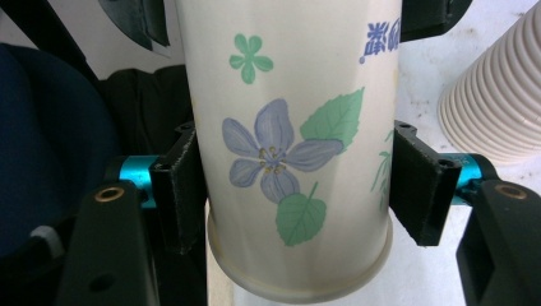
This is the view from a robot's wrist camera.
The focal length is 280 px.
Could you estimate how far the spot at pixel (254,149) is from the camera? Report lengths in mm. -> 73 millimeters
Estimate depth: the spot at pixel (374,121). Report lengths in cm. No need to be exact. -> 7 centimeters
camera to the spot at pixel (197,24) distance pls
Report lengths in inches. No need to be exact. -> 3 inches
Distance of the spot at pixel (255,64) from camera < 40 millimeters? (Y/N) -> N
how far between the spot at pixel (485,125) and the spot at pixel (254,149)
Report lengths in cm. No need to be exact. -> 16 centimeters
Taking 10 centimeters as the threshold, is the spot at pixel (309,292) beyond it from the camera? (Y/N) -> N
